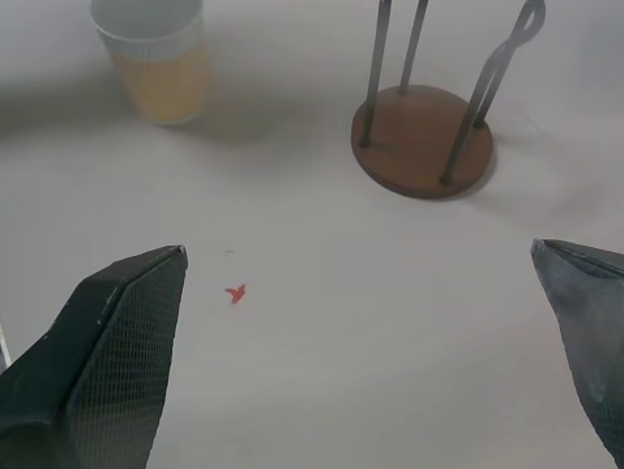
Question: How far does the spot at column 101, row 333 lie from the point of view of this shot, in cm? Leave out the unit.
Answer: 6.7

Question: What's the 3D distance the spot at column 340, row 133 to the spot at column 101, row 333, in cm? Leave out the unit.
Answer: 33.1

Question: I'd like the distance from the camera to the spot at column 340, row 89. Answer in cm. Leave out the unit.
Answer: 40.3

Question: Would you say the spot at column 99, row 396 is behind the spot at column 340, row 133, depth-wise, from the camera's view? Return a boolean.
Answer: false

